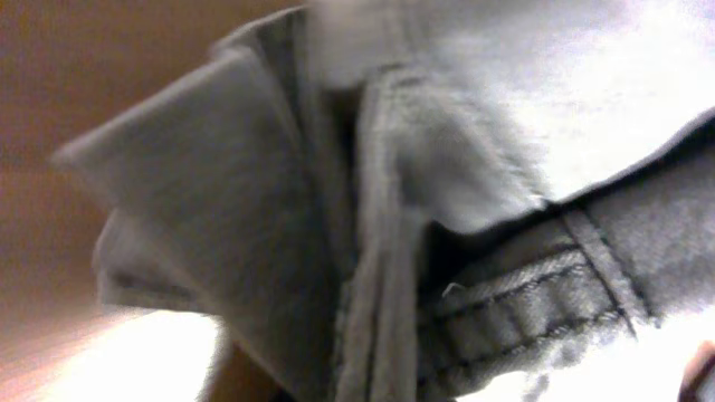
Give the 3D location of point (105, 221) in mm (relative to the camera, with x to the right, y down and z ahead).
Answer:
(-62, 5, 88)

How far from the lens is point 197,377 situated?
0.108m

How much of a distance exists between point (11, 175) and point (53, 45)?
3.0cm

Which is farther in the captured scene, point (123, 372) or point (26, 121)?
point (123, 372)

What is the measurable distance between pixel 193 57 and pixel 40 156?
0.134ft

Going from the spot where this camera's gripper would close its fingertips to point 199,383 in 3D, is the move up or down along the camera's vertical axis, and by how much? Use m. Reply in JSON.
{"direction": "down", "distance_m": 0.021}

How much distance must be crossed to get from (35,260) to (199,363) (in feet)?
0.165

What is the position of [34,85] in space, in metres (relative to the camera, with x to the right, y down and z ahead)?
(-0.070, -0.025, 0.077)

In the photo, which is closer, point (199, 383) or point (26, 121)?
point (26, 121)

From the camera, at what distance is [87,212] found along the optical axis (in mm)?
86

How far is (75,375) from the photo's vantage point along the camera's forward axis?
0.092 metres

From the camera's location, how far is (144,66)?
0.284 feet

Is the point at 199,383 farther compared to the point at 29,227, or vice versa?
the point at 199,383

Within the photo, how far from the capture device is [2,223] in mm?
79

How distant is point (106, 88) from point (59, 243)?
3.8cm

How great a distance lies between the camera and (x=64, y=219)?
0.275 feet

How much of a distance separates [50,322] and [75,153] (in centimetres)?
4.2

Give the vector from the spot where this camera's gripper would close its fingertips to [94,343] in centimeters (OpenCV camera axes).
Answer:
(-6.7, 0.3, -0.3)

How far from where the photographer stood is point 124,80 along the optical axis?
0.278 ft

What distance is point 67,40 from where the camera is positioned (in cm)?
7.8

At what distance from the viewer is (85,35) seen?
0.260 ft

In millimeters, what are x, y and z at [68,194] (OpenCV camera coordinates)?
(-68, -2, 83)

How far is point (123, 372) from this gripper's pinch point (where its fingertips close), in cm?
6.5

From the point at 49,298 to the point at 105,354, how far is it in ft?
0.067
